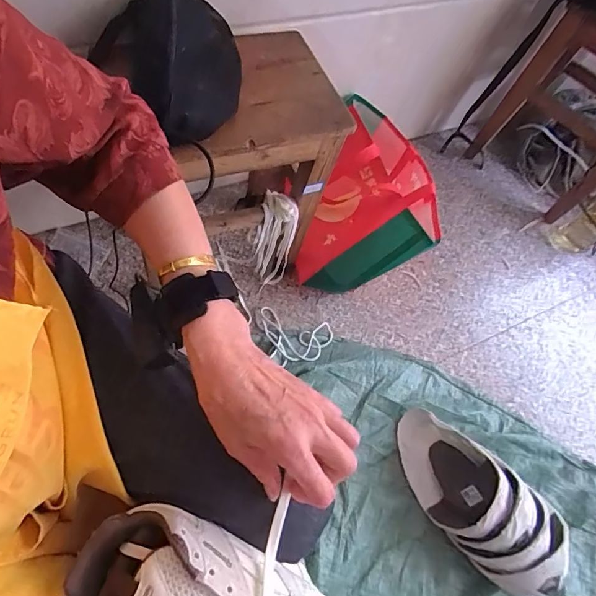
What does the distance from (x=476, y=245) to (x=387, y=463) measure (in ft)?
1.980

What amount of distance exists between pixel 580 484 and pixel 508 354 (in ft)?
0.844

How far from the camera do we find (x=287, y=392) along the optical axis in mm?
307

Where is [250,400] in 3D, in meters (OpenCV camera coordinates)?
(-0.036, 0.072, 0.295)

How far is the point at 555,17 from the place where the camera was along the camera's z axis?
882 mm

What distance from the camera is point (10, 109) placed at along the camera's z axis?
0.713 ft

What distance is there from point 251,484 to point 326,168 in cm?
44.9

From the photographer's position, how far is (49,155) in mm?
257

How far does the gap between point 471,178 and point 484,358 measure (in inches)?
22.17

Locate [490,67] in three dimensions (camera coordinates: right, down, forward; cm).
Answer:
(54.0, -66.2, 121.6)

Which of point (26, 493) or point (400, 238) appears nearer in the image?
point (26, 493)

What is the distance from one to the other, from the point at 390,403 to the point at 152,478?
0.590 m

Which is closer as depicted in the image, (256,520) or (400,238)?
(256,520)

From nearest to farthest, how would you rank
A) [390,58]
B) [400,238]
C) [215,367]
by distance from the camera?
[215,367], [400,238], [390,58]

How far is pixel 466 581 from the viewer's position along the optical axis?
0.729 m

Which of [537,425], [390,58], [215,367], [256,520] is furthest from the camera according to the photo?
[390,58]

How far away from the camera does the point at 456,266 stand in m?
1.059

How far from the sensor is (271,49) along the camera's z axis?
63.9cm

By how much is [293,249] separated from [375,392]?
0.327 m

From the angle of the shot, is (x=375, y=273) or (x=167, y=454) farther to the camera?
(x=375, y=273)

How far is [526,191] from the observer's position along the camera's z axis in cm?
120.7

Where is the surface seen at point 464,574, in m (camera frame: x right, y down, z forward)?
(0.264, 0.447, 0.734)

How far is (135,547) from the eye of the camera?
32.9 centimetres
